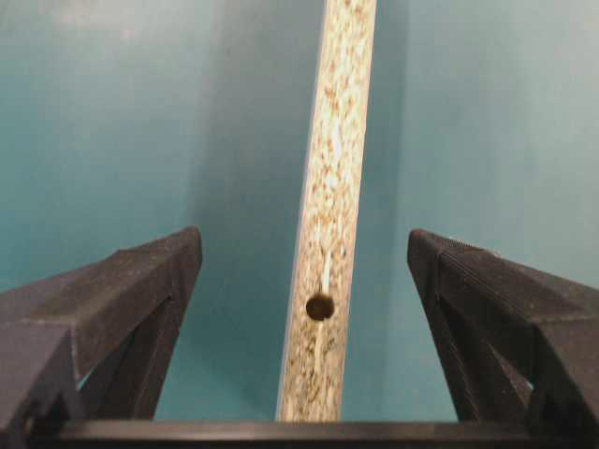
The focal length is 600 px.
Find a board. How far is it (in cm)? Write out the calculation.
Pixel: (342, 140)
Endpoints: (300, 207), (357, 213)
Span in pixels = sqrt((357 - 300)**2 + (213 - 207)**2) = 57 px
True span ~ 1.7 cm
Depth = focal length * true span / span in pixels = 600 * 1.7 / 57 = 17.9 cm
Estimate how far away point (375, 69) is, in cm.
23.6
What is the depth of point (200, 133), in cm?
22.5
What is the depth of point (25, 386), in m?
0.088
